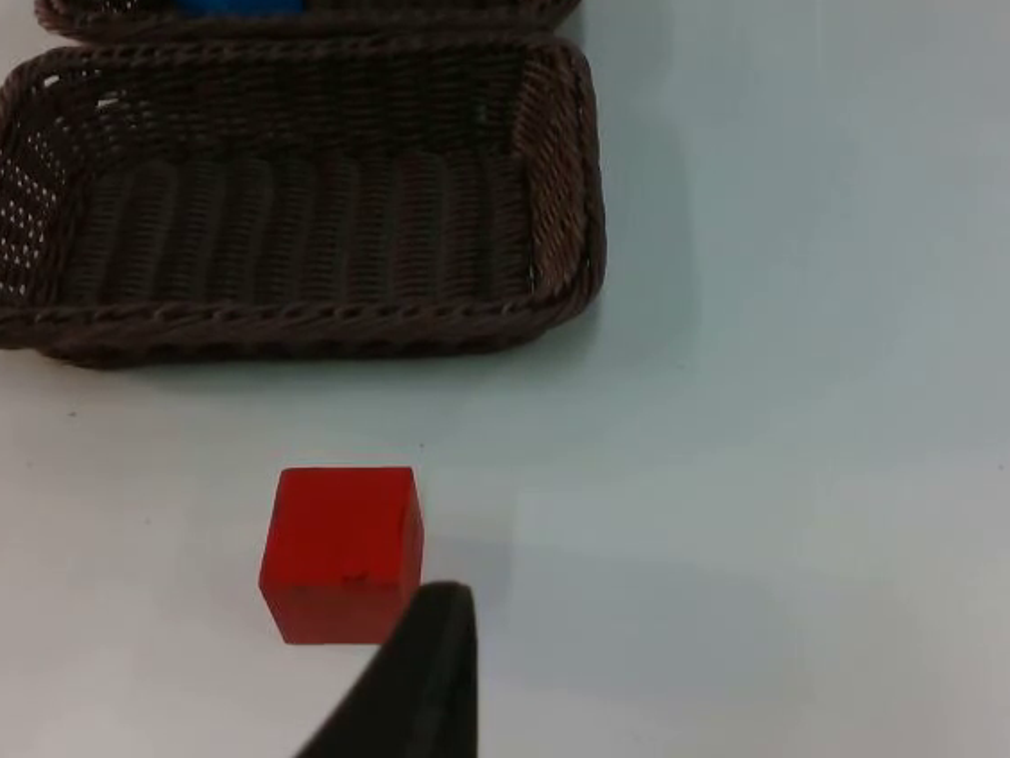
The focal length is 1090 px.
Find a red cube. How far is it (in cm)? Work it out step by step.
Position in the image: (339, 579)
Edges: (341, 468), (341, 642)
Size in the image = 642 - 468 = 174 px
True size ≈ 6.4 cm
Depth = focal length · true size / size in the image = 1090 · 6.4 / 174 = 40.1 cm
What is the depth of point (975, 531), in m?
0.429
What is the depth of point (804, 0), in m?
0.664
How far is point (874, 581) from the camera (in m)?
0.417
